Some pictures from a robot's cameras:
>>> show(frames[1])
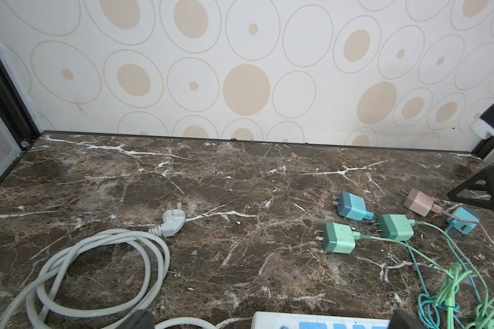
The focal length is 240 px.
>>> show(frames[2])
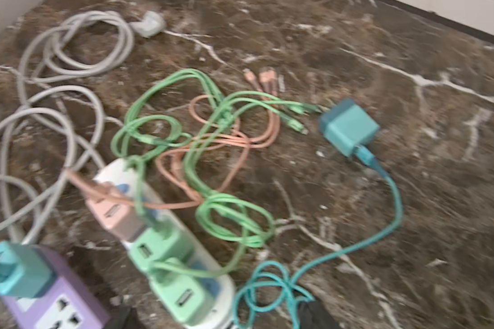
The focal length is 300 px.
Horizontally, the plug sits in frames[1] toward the right.
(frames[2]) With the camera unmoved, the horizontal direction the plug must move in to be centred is right.
